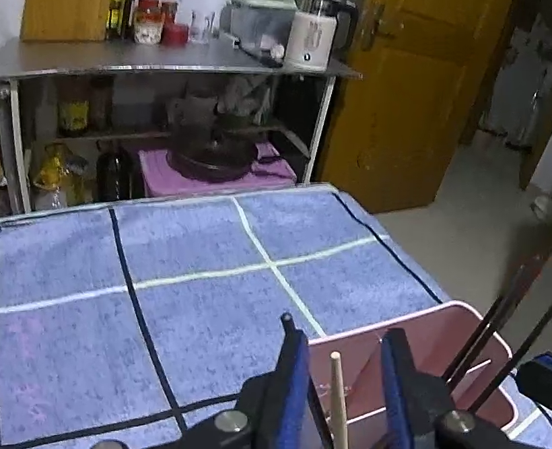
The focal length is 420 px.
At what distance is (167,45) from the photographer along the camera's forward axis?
127.2 centimetres

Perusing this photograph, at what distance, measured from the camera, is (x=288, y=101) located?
1662mm

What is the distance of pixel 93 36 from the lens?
3.980 feet

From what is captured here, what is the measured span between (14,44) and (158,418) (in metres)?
1.353

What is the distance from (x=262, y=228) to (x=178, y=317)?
7.40 inches

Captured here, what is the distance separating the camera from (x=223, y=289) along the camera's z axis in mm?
446

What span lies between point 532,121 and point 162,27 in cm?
356.9

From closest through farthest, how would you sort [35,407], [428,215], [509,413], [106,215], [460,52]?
1. [509,413]
2. [35,407]
3. [106,215]
4. [460,52]
5. [428,215]

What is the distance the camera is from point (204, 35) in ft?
4.498

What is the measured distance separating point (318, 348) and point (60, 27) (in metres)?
1.415

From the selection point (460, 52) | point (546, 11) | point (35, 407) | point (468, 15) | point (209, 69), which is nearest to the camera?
point (35, 407)

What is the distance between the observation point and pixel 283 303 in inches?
17.44

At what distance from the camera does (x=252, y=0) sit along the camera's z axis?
1248 millimetres

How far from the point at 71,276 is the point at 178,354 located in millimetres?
159

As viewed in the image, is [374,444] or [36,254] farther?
[36,254]

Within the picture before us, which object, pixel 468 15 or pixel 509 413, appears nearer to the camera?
pixel 509 413

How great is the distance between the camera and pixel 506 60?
2.947m

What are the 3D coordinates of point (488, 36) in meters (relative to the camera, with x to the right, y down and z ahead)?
(0.951, -0.894, 1.597)

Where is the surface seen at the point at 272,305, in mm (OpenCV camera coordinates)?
(-4, 86, 439)

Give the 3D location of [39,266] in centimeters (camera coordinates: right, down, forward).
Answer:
(-27.1, 4.4, 41.4)

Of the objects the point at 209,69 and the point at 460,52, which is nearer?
the point at 209,69

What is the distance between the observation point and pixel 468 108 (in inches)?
72.61

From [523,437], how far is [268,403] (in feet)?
1.235
